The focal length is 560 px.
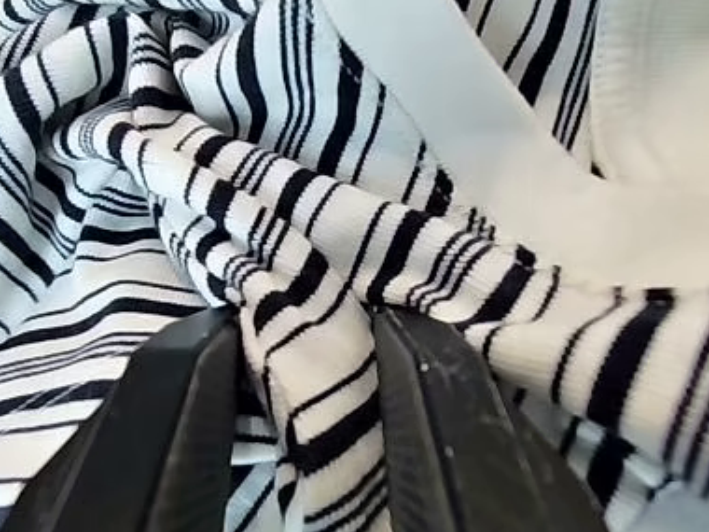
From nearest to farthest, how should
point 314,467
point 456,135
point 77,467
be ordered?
point 77,467 < point 314,467 < point 456,135

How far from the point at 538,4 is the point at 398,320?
6.9 cm

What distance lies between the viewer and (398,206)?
0.333 feet

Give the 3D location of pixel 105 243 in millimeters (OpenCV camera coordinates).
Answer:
(-56, -5, 126)

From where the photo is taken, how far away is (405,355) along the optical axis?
78 mm

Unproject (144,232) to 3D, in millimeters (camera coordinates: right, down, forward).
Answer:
(-47, -7, 124)

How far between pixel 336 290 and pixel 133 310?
4.8cm

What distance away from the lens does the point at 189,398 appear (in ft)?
0.23

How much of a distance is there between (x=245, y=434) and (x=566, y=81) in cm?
8.7

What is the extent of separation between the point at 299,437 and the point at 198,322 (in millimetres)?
24

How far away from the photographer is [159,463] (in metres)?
0.06

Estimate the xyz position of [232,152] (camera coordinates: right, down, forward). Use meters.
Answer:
(-0.024, -0.022, 0.108)

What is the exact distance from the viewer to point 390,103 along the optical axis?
0.11m

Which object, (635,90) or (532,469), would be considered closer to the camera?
(532,469)

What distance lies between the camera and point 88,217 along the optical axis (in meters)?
0.13

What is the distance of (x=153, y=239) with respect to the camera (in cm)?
12.3

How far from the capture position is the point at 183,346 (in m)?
0.08

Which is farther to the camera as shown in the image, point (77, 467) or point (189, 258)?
point (189, 258)

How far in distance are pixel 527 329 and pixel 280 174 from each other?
0.168ft

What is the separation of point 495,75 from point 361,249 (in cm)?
3.9

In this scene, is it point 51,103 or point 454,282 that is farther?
point 51,103

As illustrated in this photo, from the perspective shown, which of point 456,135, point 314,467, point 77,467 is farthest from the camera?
point 456,135

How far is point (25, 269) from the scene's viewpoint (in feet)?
0.43
